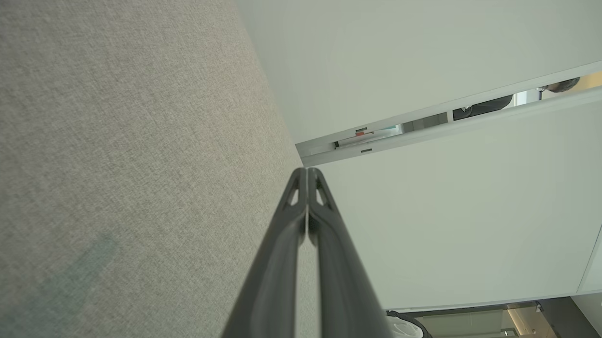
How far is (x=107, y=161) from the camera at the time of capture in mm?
138

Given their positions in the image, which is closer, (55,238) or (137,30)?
(55,238)

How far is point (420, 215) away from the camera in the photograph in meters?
0.869

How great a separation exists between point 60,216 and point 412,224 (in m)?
0.974

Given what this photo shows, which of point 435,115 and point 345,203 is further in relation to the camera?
point 345,203

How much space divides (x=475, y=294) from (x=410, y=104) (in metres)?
0.983

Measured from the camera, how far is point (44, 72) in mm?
115

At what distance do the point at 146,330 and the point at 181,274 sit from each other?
38 mm

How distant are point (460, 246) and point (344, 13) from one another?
934mm

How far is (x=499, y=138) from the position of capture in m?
0.681

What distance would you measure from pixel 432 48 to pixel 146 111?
655mm

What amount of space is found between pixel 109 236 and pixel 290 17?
0.640 metres

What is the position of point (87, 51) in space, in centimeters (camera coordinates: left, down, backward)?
(13.2, -7.3, -13.6)

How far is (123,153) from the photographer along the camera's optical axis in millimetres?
147

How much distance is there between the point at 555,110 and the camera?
613 mm

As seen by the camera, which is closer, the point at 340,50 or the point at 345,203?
the point at 340,50

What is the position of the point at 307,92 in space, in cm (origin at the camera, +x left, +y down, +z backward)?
(-2.0, -23.1, -69.4)

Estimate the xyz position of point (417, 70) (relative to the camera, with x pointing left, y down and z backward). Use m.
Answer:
(-0.307, -0.262, -0.604)

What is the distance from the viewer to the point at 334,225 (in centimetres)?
7.1

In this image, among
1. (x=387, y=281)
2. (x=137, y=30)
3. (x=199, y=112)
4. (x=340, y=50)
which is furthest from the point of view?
(x=387, y=281)

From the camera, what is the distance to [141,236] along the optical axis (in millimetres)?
150

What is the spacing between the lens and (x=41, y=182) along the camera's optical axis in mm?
109

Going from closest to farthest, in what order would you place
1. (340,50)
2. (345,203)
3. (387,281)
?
(340,50)
(345,203)
(387,281)
